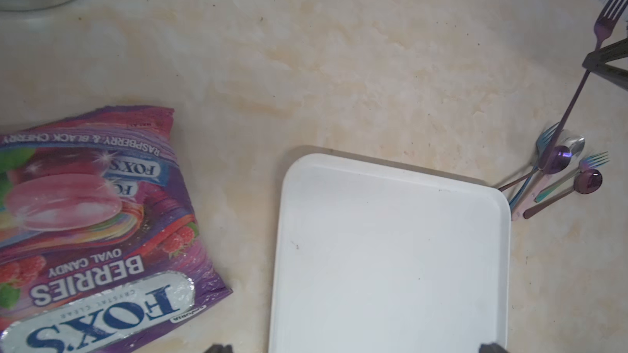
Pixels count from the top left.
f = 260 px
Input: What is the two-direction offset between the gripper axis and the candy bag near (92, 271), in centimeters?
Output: Left 15.9 centimeters and down 2.1 centimeters
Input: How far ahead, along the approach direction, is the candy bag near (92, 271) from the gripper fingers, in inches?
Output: 2.5 inches
